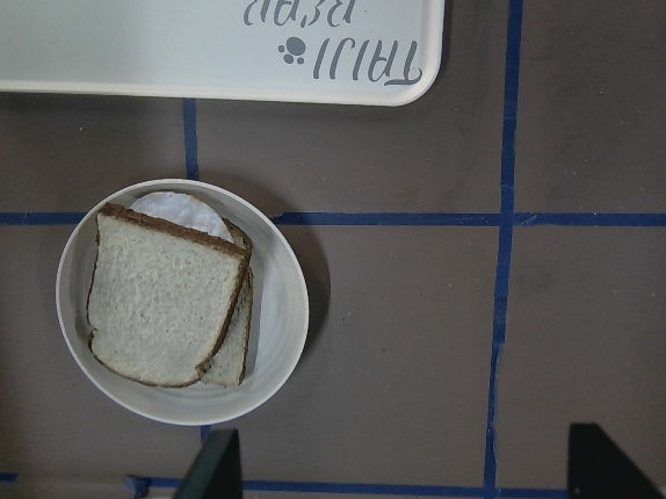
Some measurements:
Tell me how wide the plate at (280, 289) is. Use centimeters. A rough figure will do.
approximately 20 centimeters

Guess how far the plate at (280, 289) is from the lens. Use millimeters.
approximately 429 millimeters

